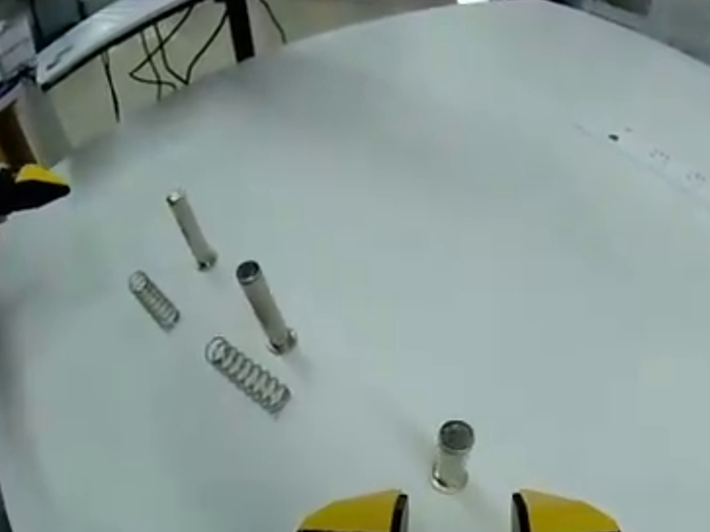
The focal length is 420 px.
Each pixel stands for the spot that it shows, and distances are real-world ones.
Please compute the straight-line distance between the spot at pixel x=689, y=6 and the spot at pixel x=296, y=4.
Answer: 172.9 inches.
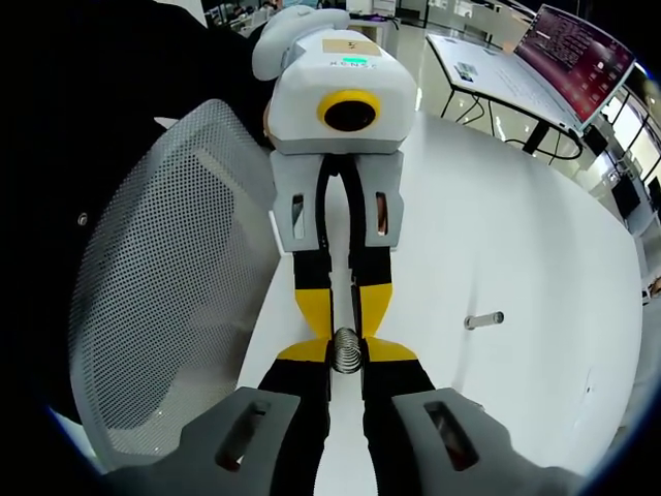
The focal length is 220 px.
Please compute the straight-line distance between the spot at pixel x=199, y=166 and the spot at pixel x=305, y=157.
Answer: 4.8 inches.
